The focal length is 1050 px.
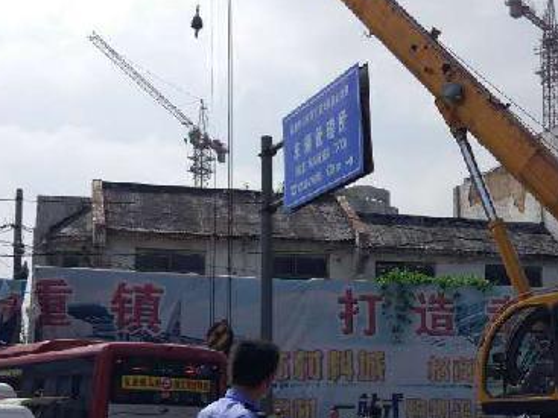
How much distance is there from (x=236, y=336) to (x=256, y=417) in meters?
18.8

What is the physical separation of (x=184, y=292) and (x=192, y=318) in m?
0.60

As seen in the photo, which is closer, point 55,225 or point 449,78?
point 449,78

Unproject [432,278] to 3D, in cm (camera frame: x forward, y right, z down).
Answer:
(2467, 365, 166)

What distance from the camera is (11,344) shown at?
22.9 meters

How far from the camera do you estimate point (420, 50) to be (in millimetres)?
16440

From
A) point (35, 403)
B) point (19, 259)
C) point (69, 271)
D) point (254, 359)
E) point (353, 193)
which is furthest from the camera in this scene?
point (353, 193)

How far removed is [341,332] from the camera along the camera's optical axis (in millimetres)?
23904

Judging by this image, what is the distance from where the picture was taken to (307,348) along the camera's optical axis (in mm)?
23547

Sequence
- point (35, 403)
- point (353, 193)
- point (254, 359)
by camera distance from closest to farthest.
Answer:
point (254, 359)
point (35, 403)
point (353, 193)

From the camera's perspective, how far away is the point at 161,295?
23.2 meters

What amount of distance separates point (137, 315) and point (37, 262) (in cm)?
691

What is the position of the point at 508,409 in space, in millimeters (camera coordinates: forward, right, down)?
(15938, 3565, 3119)

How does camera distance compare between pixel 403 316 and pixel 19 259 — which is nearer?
pixel 403 316

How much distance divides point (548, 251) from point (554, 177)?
59.0 feet

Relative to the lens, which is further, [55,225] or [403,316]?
[55,225]

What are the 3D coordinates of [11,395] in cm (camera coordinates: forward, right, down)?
(1334, -333, 234)

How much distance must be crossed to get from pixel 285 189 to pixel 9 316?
7.57m

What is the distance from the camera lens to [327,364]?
77.5 feet

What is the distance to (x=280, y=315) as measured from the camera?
23650 mm

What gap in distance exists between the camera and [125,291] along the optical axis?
2301cm

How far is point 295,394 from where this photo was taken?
75.9 ft

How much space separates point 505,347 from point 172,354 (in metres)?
5.21
